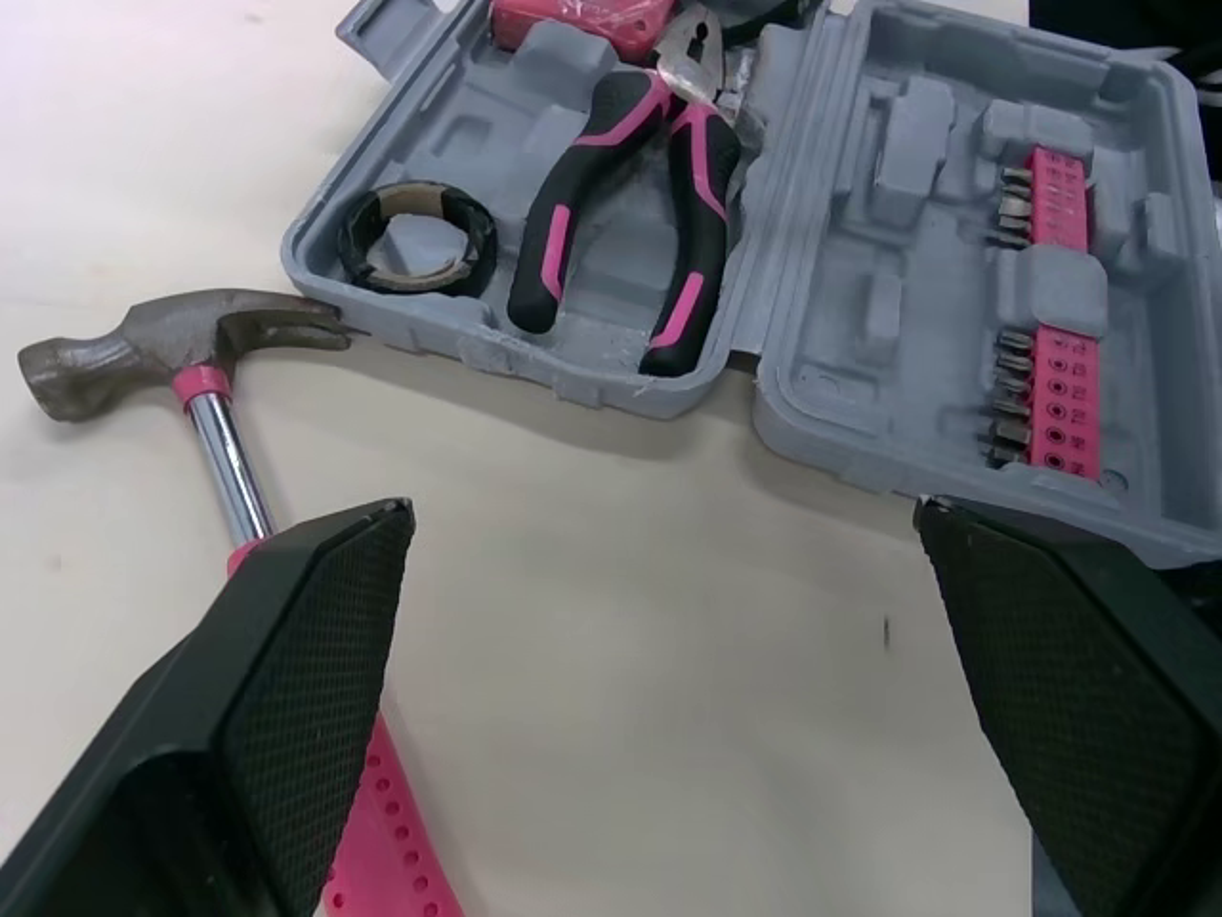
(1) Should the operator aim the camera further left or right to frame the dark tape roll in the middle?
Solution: left
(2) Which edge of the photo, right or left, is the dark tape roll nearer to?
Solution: left
